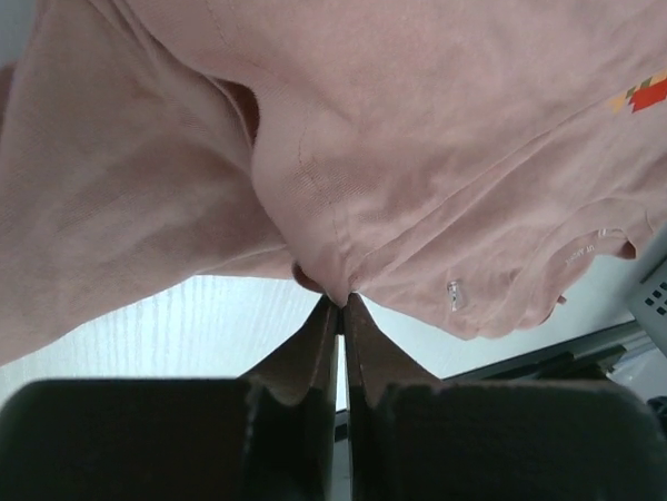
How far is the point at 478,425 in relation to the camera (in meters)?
0.030

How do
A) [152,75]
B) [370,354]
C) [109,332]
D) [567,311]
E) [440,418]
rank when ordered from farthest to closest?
[567,311] > [109,332] > [152,75] > [370,354] > [440,418]

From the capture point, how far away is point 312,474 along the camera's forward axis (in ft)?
0.203

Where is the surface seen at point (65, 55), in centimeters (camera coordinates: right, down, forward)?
(-6.4, -4.6, 10.2)

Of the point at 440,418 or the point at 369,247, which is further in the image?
the point at 369,247

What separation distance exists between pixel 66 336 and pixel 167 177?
7.2 cm

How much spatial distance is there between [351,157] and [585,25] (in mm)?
115

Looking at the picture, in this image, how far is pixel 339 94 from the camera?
143mm

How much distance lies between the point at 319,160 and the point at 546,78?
0.368ft

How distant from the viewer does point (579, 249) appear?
287mm

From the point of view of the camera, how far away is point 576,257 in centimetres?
28.7

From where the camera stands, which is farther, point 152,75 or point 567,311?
point 567,311

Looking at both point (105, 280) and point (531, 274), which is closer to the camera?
point (105, 280)

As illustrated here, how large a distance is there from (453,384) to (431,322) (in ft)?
0.689

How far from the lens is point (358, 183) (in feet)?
0.524

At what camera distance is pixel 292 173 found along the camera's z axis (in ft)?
0.469

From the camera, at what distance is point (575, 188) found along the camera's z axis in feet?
0.805

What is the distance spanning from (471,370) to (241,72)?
1.061 ft

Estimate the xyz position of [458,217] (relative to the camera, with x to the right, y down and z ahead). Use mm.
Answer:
(58, -16, 203)

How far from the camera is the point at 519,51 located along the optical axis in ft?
0.542

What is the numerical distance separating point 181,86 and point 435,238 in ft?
0.418

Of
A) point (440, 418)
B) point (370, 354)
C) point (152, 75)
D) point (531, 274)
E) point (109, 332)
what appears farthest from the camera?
point (531, 274)

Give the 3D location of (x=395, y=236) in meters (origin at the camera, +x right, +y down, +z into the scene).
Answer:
(0.025, -0.006, 0.179)
